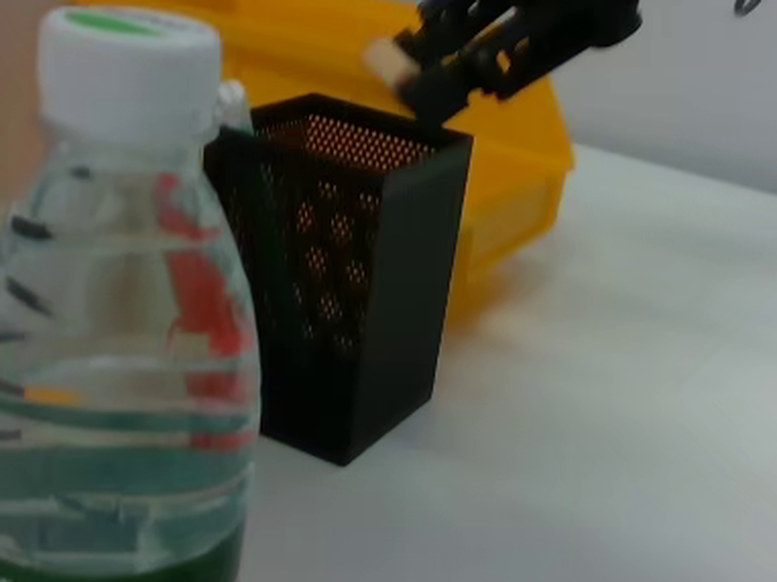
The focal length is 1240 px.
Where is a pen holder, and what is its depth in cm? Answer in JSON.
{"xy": [344, 279], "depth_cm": 41.5}
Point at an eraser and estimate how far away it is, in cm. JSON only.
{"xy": [389, 62], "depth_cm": 46.5}
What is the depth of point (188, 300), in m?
0.228
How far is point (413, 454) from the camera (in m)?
0.452
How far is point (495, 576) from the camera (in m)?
0.386
